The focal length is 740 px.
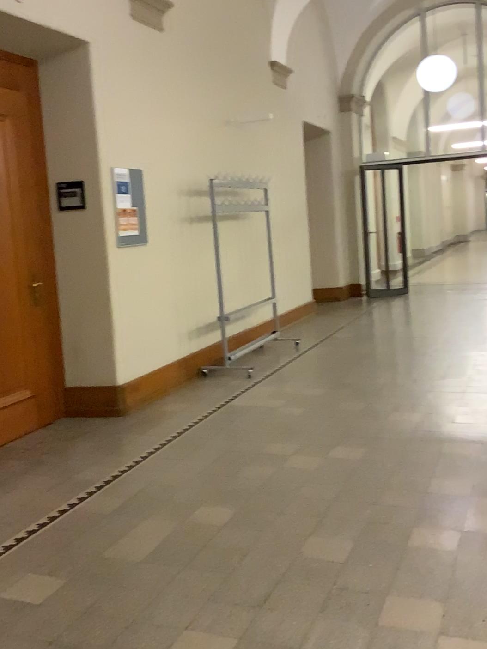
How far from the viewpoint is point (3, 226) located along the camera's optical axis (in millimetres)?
4824

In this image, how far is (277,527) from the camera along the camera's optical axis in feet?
10.7

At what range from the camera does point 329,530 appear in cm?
319

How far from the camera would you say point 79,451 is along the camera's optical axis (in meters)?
4.53

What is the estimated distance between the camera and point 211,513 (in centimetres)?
345

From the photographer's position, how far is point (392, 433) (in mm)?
4463

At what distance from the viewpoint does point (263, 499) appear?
3569mm

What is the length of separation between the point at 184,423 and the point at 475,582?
2620 millimetres

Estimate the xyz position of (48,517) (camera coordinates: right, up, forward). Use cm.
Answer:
(-92, -91, 351)

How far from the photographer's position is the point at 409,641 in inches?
93.4

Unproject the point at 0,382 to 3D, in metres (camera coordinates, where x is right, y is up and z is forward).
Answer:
(-1.58, -0.37, 4.78)

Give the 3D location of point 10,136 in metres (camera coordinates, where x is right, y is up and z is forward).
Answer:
(-1.58, 1.28, 4.87)

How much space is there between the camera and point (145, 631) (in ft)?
8.24
